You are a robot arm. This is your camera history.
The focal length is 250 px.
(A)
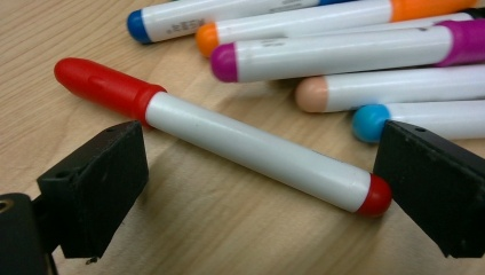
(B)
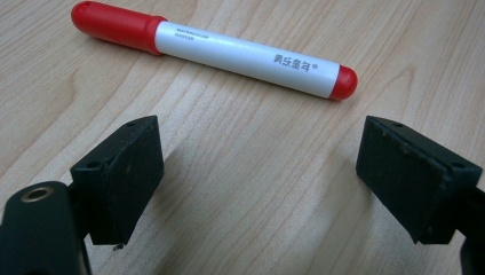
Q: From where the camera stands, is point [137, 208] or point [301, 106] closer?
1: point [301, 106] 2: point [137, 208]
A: 2
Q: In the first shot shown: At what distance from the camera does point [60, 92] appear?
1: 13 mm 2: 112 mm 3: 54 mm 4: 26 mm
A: 2
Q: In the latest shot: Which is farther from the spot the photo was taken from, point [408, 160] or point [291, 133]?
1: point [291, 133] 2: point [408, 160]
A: 1
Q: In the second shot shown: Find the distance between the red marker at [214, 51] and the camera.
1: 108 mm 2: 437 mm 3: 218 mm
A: 1
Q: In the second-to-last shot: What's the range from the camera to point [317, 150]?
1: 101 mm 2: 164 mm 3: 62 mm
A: 1
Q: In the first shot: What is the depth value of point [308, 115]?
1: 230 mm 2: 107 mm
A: 2
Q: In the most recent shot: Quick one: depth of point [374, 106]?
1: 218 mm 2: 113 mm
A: 2
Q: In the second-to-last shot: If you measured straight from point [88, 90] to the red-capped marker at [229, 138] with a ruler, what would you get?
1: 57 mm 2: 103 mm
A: 1
